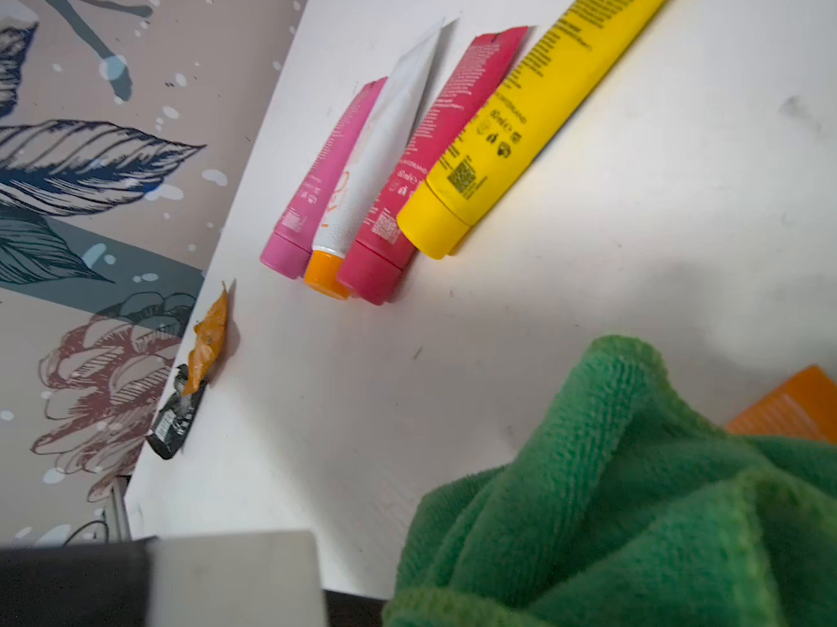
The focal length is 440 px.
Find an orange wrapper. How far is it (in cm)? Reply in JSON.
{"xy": [210, 330], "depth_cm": 39.5}
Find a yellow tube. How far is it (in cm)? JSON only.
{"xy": [586, 41], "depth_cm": 15.0}
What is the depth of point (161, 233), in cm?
51.0
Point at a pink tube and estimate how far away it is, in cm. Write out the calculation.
Position in the image: (288, 249)
Edges: (278, 272), (373, 81)
Size in the image = √((373 − 278)² + (272 − 81)²) = 213 px
True size ≈ 13.6 cm
Depth = focal length × true size / size in the image = 440 × 13.6 / 213 = 28.1 cm
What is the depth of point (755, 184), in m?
0.111
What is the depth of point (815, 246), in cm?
10.1
